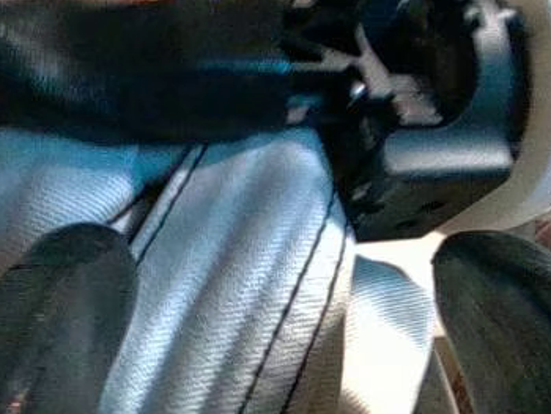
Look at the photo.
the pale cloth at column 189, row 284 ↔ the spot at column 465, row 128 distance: 6 cm
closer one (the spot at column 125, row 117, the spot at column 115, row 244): the spot at column 115, row 244
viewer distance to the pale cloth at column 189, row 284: 10 cm
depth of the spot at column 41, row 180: 11 cm
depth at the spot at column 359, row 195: 12 cm
